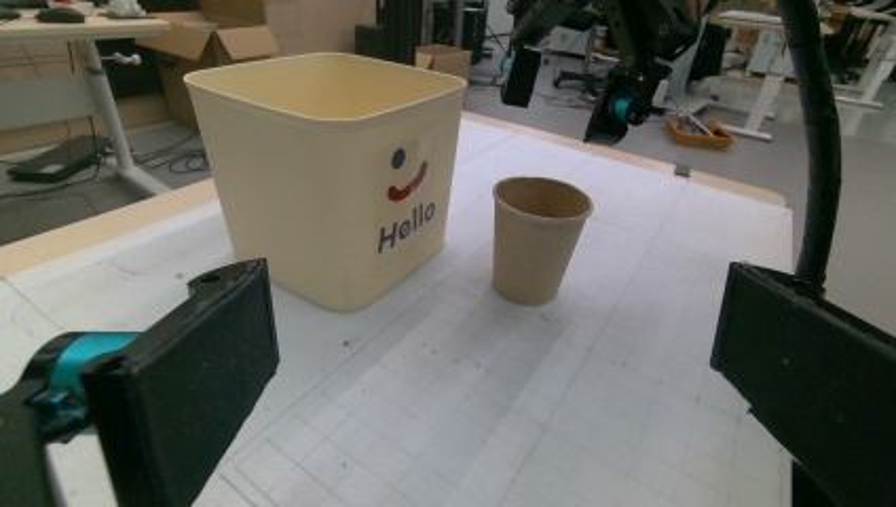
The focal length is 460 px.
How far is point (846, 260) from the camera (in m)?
1.731
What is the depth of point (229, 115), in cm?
29.2
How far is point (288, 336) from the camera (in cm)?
31.5
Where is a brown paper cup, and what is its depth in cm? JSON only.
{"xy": [539, 241], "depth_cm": 32.4}
